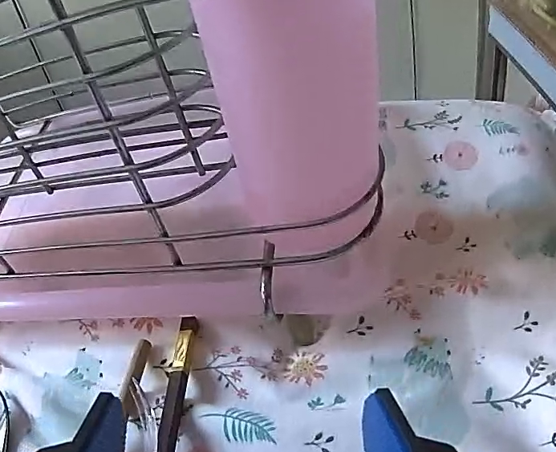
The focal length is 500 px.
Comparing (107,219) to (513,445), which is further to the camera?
(107,219)

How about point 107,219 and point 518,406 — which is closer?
point 518,406

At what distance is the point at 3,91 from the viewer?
989 millimetres

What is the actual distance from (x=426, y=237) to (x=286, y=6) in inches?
6.22

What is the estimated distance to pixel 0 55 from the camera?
926 mm

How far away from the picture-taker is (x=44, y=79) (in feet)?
3.21

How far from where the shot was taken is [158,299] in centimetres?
21.2

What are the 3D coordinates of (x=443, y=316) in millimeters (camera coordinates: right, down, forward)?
(75, 40, 213)

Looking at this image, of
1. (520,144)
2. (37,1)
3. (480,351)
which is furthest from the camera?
(37,1)

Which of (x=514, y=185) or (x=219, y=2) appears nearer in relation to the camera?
(x=219, y=2)

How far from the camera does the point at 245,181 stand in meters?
0.18

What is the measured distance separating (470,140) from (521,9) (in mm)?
216

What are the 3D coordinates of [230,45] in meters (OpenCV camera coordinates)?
(-0.013, -0.052, 0.136)

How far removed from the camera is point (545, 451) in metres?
0.15

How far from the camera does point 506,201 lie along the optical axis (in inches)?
9.59

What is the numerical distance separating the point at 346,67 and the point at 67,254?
16.2 cm

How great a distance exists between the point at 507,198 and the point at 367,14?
5.99 inches

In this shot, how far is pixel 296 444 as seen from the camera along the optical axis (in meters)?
0.18

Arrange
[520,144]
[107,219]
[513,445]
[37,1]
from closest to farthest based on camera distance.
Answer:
[513,445]
[107,219]
[520,144]
[37,1]

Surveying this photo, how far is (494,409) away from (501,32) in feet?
1.30

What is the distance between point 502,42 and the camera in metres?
0.44

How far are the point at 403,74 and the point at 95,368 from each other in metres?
0.95

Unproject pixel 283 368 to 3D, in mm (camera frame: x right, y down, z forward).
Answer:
(3, 62, 210)
